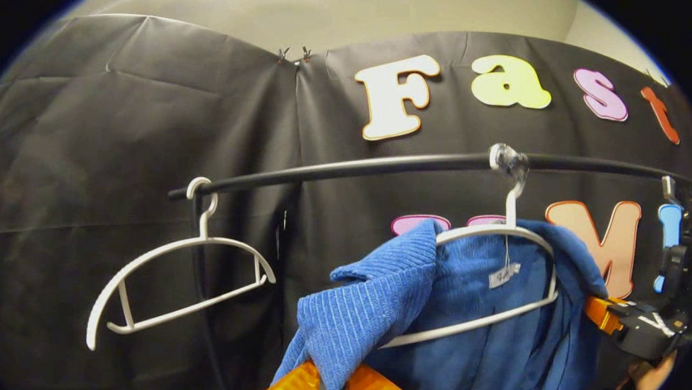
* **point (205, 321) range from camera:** 27.6 cm.
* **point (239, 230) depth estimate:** 62.7 cm.
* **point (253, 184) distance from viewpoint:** 29.4 cm.
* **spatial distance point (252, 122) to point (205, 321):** 62.7 cm.
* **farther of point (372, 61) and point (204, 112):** Point (372, 61).
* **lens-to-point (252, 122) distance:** 71.2 cm.
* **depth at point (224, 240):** 34.5 cm.
